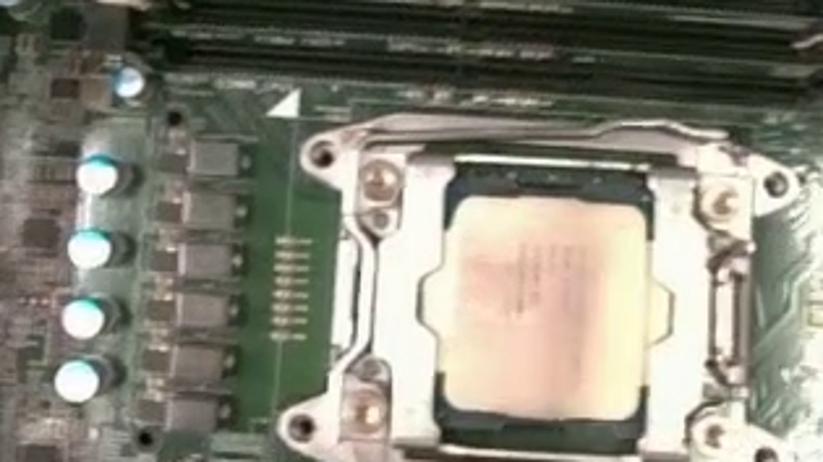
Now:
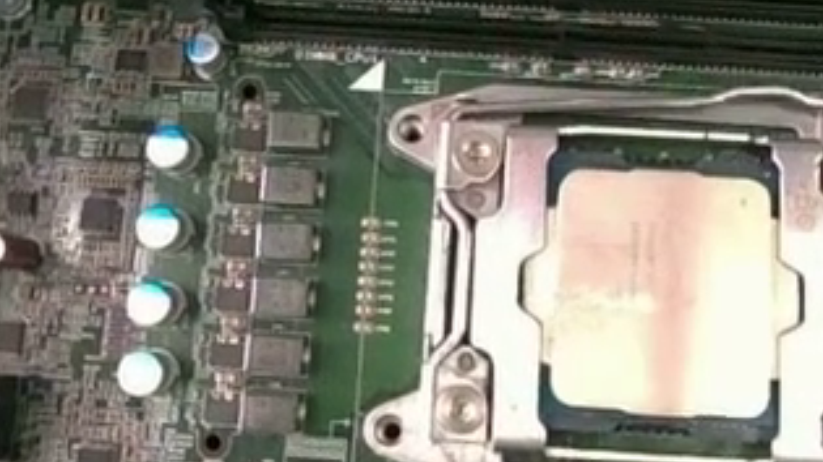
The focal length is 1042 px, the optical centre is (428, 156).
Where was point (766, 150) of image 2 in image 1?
[645, 177]
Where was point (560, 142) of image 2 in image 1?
[457, 169]
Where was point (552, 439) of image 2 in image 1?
[446, 438]
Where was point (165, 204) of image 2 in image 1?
[97, 228]
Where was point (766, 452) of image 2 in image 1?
[635, 449]
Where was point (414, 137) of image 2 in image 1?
[326, 161]
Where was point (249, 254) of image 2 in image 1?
[175, 270]
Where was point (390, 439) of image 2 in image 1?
[303, 436]
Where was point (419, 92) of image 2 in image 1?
[331, 119]
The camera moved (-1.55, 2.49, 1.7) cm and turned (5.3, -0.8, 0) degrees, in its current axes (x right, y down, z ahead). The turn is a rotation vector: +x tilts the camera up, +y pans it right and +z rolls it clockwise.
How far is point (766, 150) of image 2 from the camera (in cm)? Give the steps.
In image 1: (645, 177)
Lens distortion: small
Without the rotation = (645, 177) rotated by (-5.3, 0.8, 0) degrees = (662, 274)
Shift in y = 274 - 150 = 124 px
Pixels from centre = 274 - 156 = 118 px
Depth = (focal length * move down - pixels from centre * move ahead) / shift = (1042 * 2.49 - 118 * 1.7) / 124 = (2594.58 - 200.6) / 124 = 2393.98 / 124 = 19.3 cm
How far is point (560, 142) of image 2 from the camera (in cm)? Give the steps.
In image 1: (457, 169)
Lens distortion: small
Without the rotation = (457, 169) rotated by (-5.3, 0.8, 0) degrees = (472, 266)
Shift in y = 266 - 142 = 124 px
Pixels from centre = 266 - 156 = 110 px
Depth = (focal length * move down - pixels from centre * move ahead) / shift = (1042 * 2.49 - 110 * 1.7) / 124 = (2594.58 - 187) / 124 = 2407.58 / 124 = 19.4 cm
